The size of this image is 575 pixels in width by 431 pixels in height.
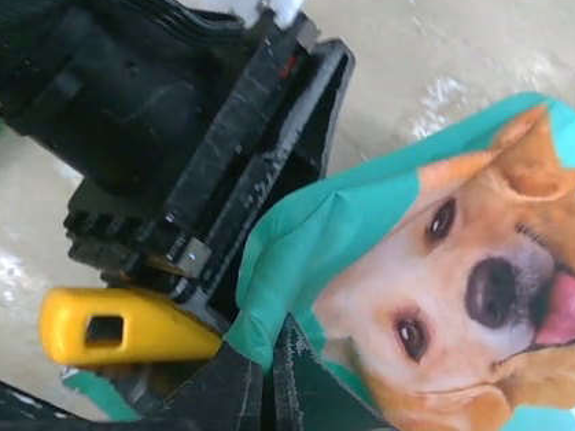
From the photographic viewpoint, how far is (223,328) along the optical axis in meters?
0.172

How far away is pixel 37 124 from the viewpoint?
16.0 cm

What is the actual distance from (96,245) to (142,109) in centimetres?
4.6

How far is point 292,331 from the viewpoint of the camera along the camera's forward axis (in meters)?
0.132

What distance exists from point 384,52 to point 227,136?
0.229 meters

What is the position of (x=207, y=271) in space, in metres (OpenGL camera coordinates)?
(-0.022, -0.015, -0.164)

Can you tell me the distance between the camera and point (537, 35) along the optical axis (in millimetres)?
373

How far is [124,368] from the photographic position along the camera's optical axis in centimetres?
17.9

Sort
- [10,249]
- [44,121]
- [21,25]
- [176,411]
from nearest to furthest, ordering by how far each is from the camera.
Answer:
[176,411], [21,25], [44,121], [10,249]

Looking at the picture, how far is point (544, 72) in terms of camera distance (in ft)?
1.230

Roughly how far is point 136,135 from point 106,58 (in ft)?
0.070

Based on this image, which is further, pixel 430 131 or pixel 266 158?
pixel 430 131

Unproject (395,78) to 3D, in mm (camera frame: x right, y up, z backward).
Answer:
(65, 82, -369)

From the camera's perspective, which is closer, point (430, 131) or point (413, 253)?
point (413, 253)

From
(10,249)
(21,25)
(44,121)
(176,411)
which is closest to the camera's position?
(176,411)

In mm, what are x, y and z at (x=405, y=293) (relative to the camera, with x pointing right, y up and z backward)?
(33, -22, -170)

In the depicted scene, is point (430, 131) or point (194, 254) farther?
point (430, 131)

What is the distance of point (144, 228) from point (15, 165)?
0.241 metres

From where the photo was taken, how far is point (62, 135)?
16.2 cm

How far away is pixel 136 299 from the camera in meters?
0.173

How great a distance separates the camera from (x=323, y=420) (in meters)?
0.083

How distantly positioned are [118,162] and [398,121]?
0.238m
